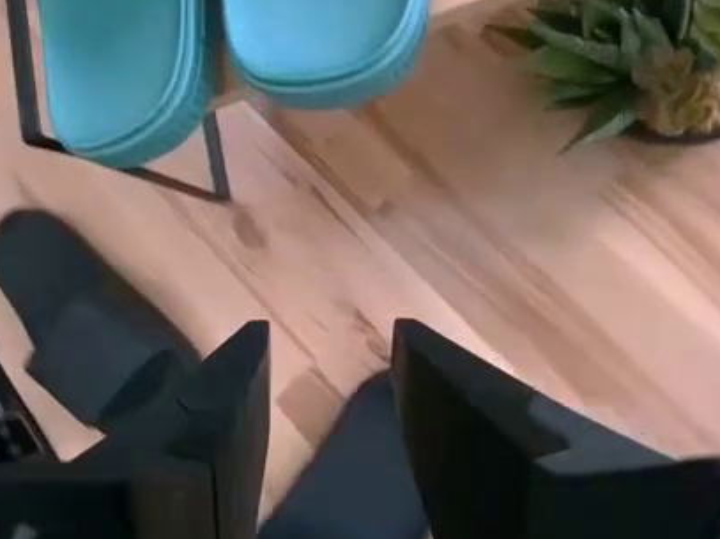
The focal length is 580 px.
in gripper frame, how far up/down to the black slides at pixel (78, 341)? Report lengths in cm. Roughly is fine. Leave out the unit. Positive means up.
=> -15
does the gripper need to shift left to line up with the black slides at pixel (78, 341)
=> yes
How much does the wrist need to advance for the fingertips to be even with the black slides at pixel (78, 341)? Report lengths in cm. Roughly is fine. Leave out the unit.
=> 25
